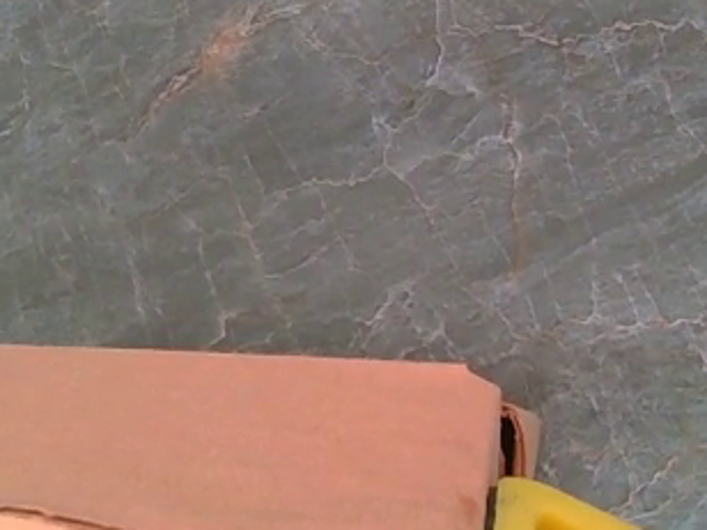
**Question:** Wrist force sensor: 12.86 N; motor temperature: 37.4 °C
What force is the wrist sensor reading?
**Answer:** 12.86 N

**Question:** Estimate, in the real 3D scene, the distance from the spot at pixel 278,400 to the spot at pixel 432,517. Report lengths in mm. No need to be exact.
**Answer:** about 30 millimeters

**Question:** The spot at pixel 478,299 is further than the paper box at pixel 86,441 by how much, in mm? No need to be exact.
**Answer:** about 103 millimeters

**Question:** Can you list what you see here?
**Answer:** A brown cardboard box, part of something yellow at the bottom edge, and a grey veined surface.

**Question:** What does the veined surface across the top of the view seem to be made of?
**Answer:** Stone, or something stone-like

**Question:** What's the as-the-crow-flies distance from the paper box at pixel 86,441 to the spot at pixel 373,3, in mm? No need to be exact.
**Answer:** about 154 millimeters

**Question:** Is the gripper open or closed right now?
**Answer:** I can't tell, because the gripper's jaws aren't clearly visible in this view.

